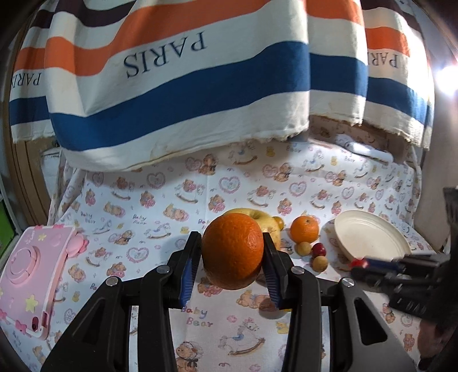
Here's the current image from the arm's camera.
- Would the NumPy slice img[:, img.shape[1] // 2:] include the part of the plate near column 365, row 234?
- yes
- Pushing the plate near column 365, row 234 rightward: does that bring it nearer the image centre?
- no
